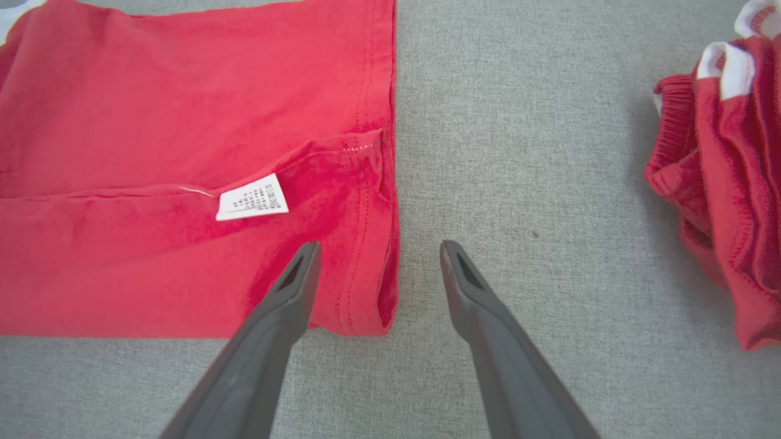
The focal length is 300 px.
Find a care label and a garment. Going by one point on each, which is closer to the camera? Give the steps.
Care label: pixel (253, 200), depth ≈ 13.3 cm
Garment: pixel (169, 107), depth ≈ 17.9 cm
Comparison: 13.3 < 17.9
Closer to the camera: care label
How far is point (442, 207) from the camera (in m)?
0.153
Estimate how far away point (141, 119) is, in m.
0.177
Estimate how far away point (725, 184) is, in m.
0.113
